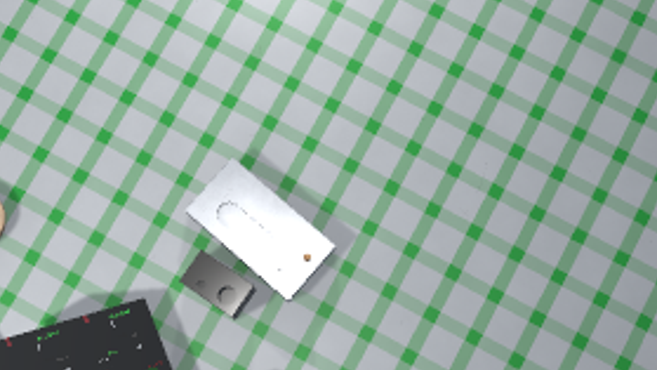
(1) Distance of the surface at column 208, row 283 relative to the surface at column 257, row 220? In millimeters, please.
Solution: Around 82 millimetres.
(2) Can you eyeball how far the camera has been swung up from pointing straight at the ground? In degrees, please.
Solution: Around 12 deg.
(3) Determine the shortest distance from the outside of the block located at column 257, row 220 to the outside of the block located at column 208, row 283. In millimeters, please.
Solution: Around 12 millimetres.
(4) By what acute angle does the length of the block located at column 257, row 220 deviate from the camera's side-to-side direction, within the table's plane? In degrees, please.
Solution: Around 41 deg.
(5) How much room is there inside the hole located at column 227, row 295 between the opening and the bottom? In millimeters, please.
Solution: Around 24 millimetres.
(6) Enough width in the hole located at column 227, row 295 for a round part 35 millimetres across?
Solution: No.
